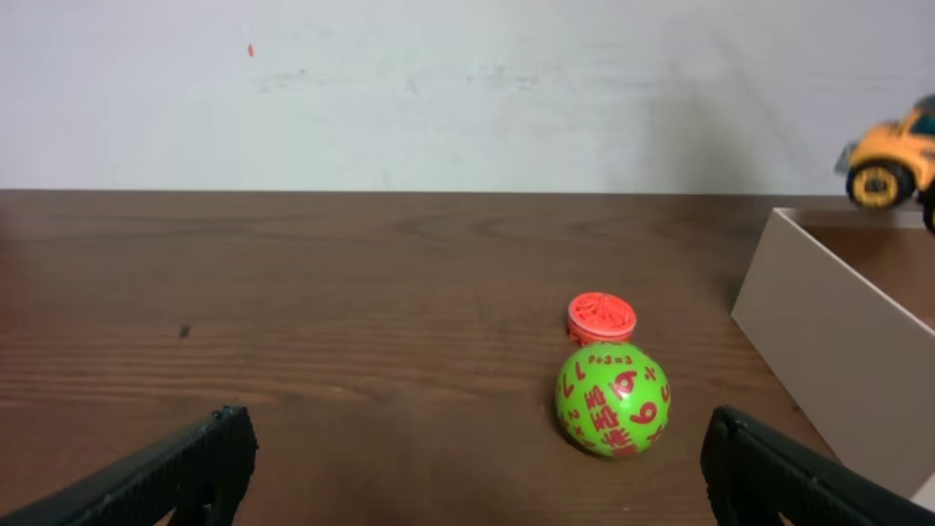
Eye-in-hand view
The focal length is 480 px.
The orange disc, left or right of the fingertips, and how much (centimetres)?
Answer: Should be 10.2 cm to the right.
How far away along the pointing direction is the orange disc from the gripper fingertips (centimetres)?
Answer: About 24.2 cm, forward only.
